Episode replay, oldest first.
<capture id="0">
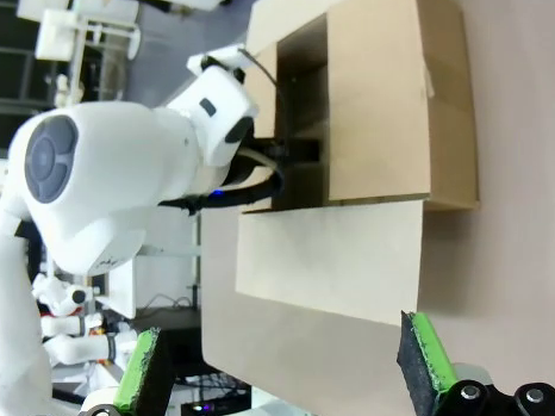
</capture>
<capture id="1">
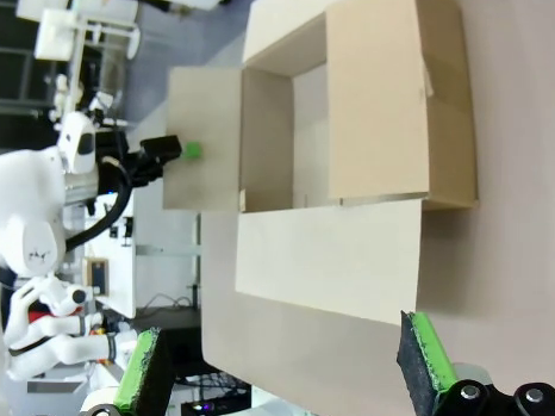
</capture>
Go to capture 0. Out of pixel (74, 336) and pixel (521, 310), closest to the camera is pixel (521, 310).
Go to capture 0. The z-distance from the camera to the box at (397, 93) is 43 cm.
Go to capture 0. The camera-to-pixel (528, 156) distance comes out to 41 cm.
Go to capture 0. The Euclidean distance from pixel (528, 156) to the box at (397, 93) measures 16 cm.
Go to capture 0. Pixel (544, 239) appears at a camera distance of 38 cm.
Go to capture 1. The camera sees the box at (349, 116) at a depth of 48 cm.
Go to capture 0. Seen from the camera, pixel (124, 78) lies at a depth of 495 cm.
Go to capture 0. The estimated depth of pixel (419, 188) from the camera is 40 cm.
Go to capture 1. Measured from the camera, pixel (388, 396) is 53 cm away.
